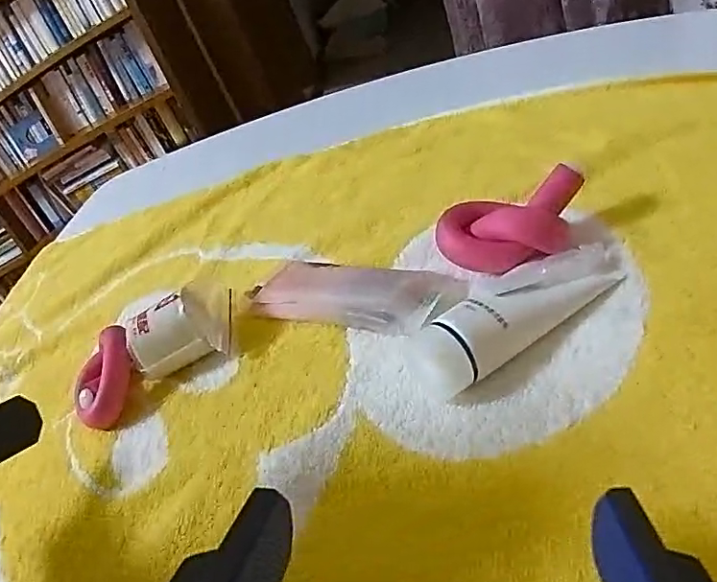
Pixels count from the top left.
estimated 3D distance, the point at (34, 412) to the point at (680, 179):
12 in
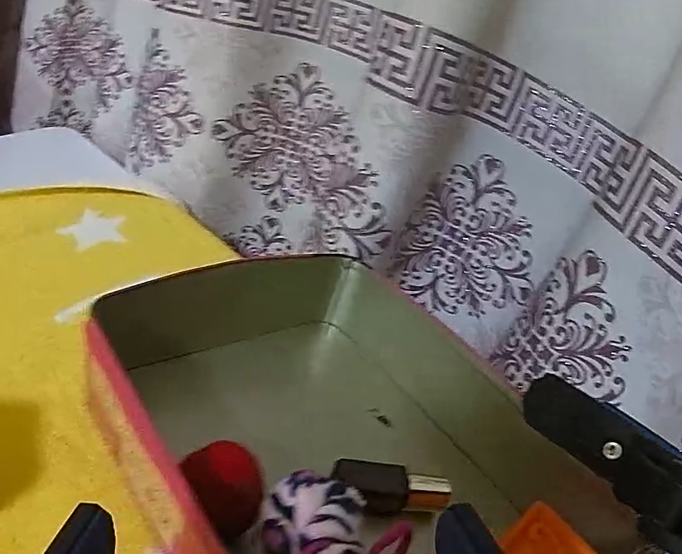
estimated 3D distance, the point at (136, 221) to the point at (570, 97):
13 in
